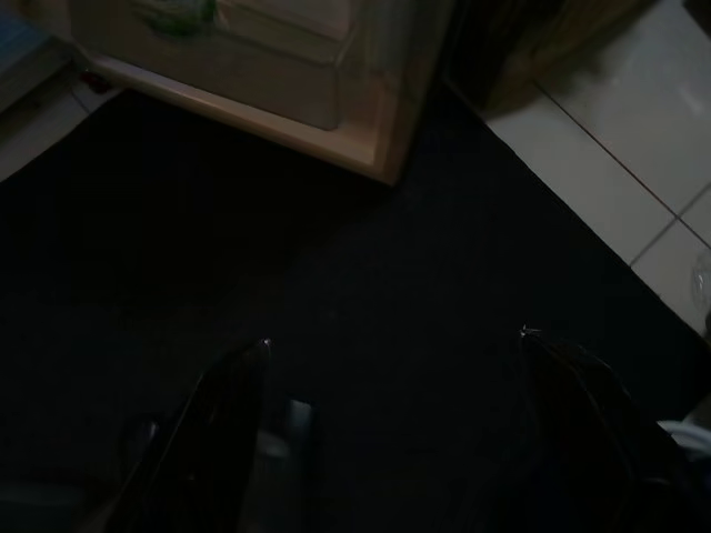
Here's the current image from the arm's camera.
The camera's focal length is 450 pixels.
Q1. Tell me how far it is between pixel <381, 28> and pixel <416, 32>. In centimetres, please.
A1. 2.8

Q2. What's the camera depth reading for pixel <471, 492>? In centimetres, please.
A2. 56.0

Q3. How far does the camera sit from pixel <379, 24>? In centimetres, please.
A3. 31.5

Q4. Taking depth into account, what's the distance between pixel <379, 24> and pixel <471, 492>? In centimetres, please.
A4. 53.3

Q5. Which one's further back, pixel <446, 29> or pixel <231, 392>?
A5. pixel <446, 29>

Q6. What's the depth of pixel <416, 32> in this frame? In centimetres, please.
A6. 32.8

